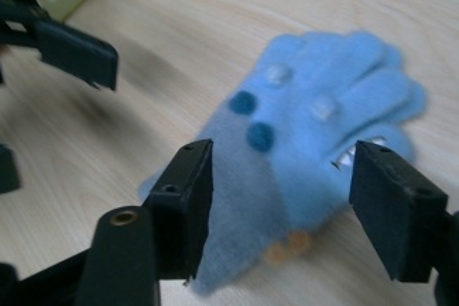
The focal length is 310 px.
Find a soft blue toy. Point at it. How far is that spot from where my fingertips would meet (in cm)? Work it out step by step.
Where the fingertips would meet: pixel (276, 163), depth ≈ 11.2 cm
Soft blue toy: pixel (326, 95), depth ≈ 14.4 cm
Forward = object depth - fingertip depth = 14.4 - 11.2 = 3.2 cm
Right of the fingertips ≈ 2.6 cm
Down from the fingertips ≈ -3.0 cm
Straight-line distance = √(forward² + right² + down²) = √(3.2² + 2.6² + (-3.0)²) = 5.1 cm
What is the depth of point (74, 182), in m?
0.189
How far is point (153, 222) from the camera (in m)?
0.069
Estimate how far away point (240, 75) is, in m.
0.182
